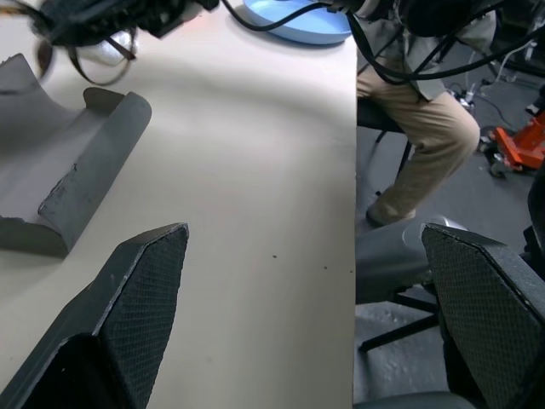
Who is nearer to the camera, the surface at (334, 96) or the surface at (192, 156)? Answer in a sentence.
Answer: Comparing the surface at (334, 96) and the surface at (192, 156), the smaller distance from the camera belongs to the surface at (192, 156).
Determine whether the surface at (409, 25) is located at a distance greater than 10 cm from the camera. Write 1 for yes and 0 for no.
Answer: 1
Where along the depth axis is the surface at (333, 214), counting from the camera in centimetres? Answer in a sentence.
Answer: From the lens, the surface at (333, 214) is about 26.7 cm away.
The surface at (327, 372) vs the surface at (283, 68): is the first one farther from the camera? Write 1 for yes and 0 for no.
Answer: 0
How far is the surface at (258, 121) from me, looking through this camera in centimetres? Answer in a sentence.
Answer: The z-distance from the camera to the surface at (258, 121) is 33.7 cm.
